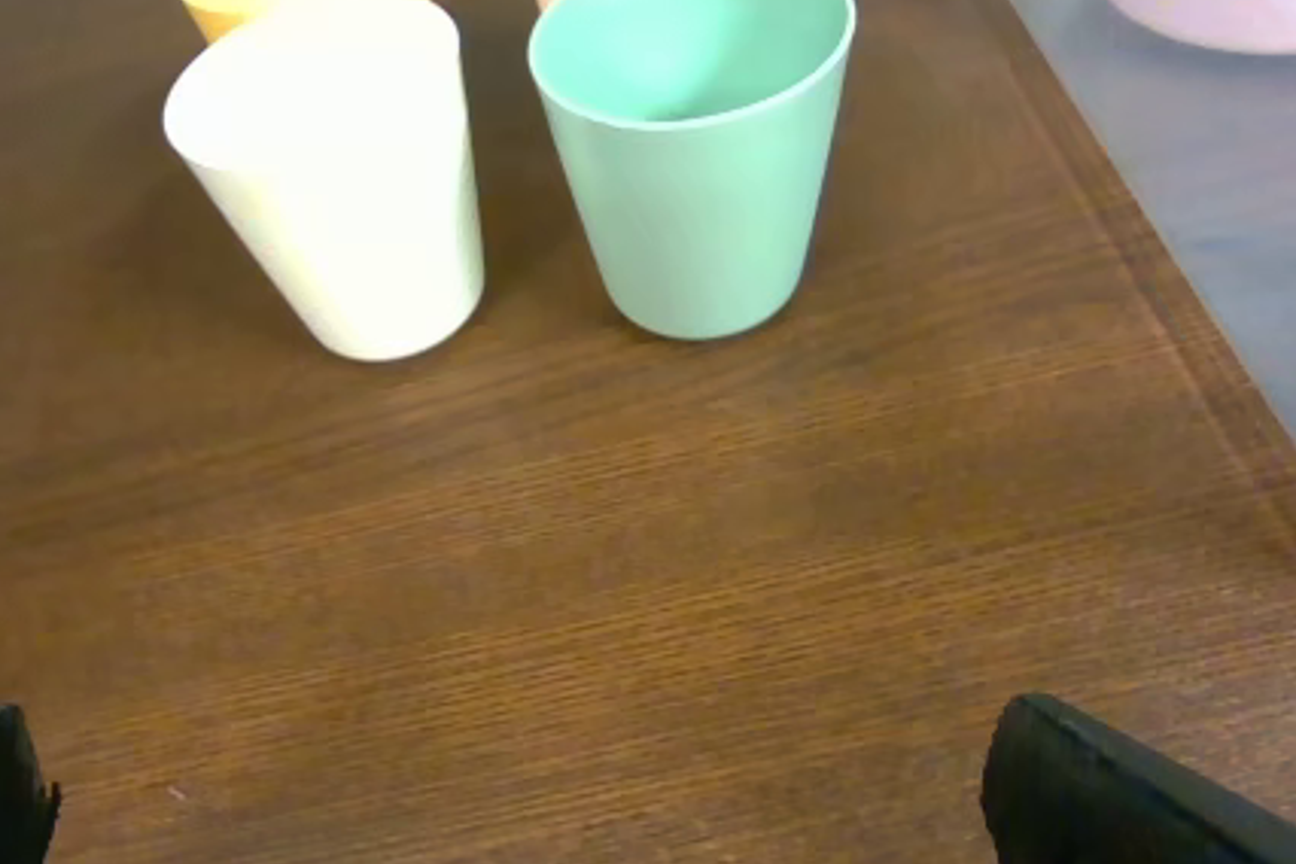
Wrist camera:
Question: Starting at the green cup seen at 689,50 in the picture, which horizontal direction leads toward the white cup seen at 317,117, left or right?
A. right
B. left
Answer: B. left

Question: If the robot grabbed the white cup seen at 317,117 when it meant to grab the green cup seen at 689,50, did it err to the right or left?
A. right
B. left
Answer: B. left

